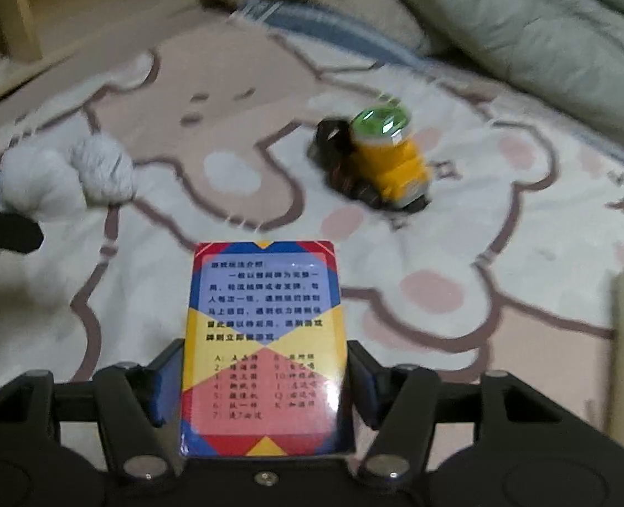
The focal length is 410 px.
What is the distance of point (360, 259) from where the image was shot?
1.021 feet

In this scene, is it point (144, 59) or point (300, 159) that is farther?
point (144, 59)

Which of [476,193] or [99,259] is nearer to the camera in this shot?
[99,259]

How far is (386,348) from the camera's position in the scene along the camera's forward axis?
0.848 feet

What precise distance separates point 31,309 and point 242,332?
209 mm

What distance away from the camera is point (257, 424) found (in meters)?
0.109

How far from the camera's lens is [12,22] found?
0.439 m

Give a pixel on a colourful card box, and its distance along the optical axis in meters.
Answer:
[264, 339], 0.126 meters

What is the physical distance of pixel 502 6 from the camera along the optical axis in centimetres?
52.6

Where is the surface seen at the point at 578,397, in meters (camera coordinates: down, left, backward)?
(0.102, -0.193, -0.237)

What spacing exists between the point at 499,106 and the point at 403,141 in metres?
0.209

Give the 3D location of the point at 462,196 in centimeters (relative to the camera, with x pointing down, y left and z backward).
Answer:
(-5.3, -14.5, -37.5)

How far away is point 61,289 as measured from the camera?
0.257m

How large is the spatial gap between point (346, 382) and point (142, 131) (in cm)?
36.5

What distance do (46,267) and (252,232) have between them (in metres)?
0.167

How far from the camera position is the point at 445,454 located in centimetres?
20.1

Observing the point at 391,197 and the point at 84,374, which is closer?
the point at 84,374

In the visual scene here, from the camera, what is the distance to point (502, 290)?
0.988ft
